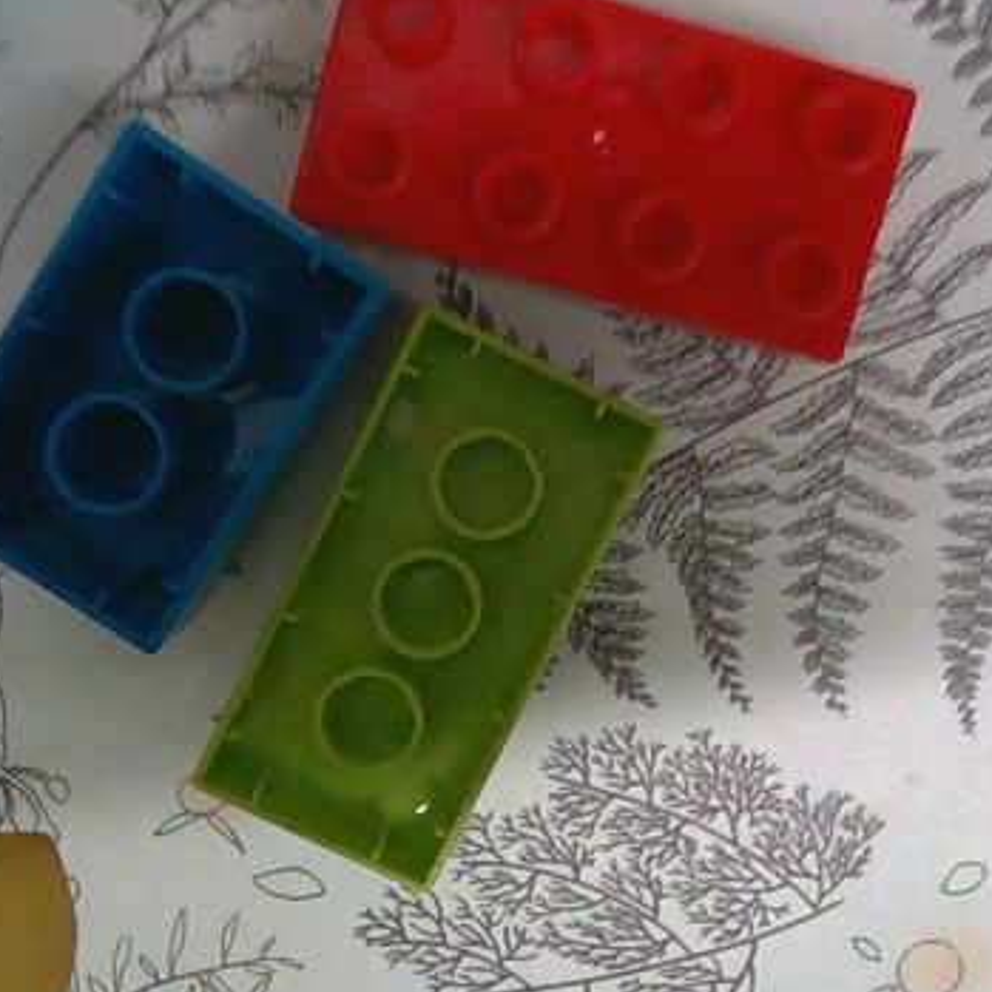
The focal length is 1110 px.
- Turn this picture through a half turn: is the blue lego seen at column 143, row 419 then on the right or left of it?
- Right
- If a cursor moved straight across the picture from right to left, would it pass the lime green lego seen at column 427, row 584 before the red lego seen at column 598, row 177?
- No
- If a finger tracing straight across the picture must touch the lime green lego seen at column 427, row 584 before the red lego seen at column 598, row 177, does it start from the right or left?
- Left
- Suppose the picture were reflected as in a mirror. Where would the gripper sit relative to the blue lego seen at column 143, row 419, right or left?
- Left
